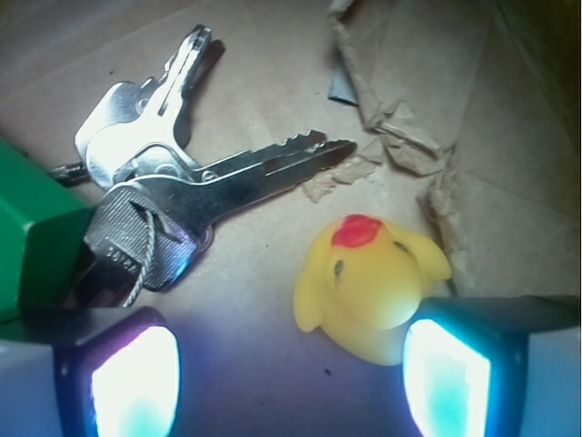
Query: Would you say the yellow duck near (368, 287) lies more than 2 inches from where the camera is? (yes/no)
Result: Yes
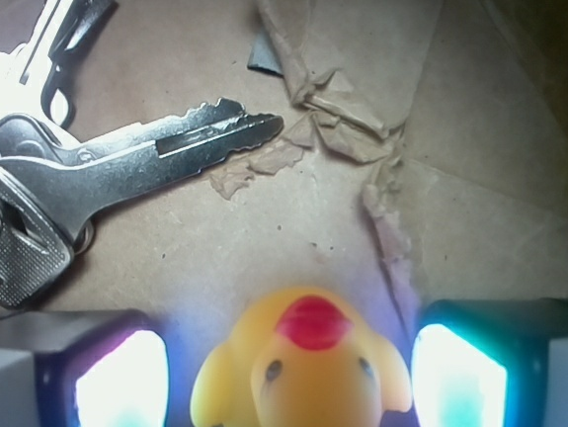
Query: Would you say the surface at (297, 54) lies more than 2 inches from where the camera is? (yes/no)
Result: Yes
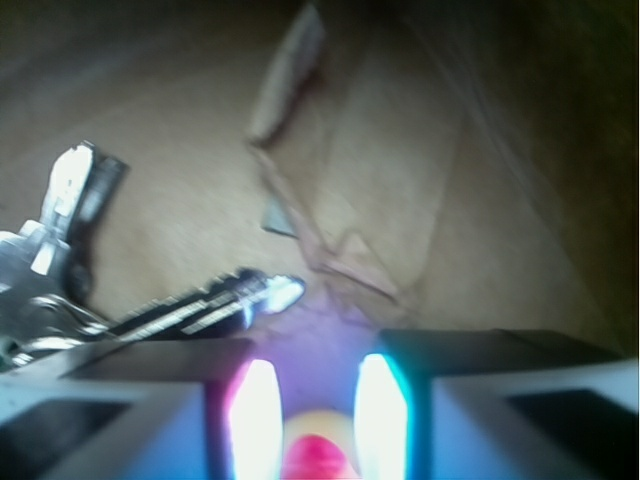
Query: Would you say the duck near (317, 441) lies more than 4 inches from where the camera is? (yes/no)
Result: No
